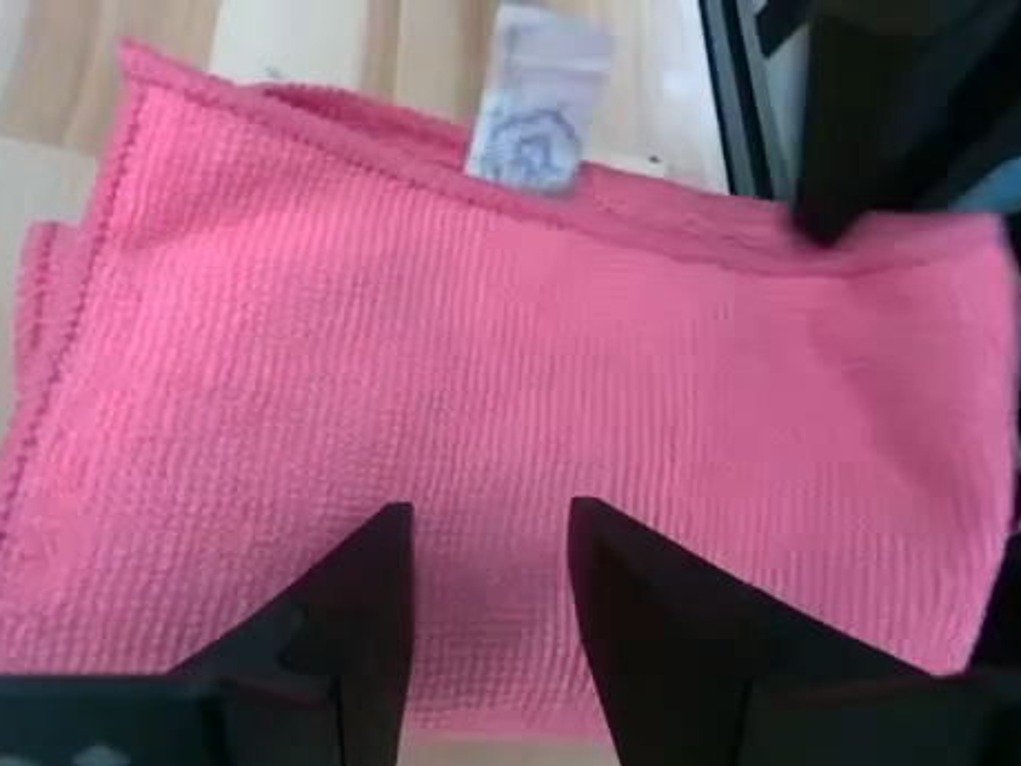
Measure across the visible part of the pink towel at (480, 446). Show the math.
Physical size ≈ 15.4 cm
Endpoints: (19, 355), (999, 549)
Apparent size = √((999 − 19)² + (549 − 355)²) = 999 px
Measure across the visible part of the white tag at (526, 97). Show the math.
Physical size ≈ 2.0 cm
Endpoints: (484, 89), (590, 111)
Apparent size = √((590 − 484)² + (111 − 89)²) = 108 px
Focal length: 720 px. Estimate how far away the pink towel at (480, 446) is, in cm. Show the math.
Distance = focal length × physical size ÷ apparent size = 720 × 15.4 ÷ 999 = 11.1 cm
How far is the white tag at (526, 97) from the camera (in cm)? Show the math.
Distance = focal length × physical size ÷ apparent size = 720 × 2.0 ÷ 108 = 13.3 cm
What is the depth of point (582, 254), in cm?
13.1
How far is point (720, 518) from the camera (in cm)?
11.8
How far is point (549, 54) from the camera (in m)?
0.130
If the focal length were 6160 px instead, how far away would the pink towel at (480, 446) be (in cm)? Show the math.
Distance = focal length × physical size ÷ apparent size = 6160 × 15.4 ÷ 999 = 95.0 cm
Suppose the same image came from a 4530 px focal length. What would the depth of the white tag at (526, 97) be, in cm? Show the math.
Distance = focal length × physical size ÷ apparent size = 4530 × 2.0 ÷ 108 = 83.9 cm
